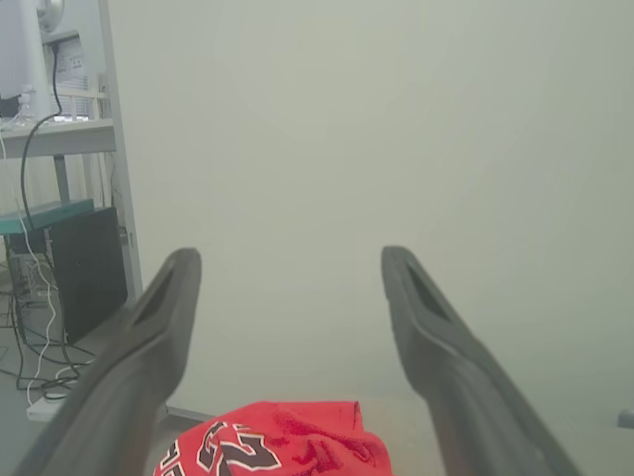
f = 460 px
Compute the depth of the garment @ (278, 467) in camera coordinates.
39.4 cm
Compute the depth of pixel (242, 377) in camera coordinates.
96.4 cm
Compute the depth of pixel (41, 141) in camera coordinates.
98.7 cm
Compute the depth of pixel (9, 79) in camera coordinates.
109.6 cm
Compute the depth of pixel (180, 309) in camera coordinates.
8.9 cm
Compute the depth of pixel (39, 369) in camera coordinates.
137.8 cm
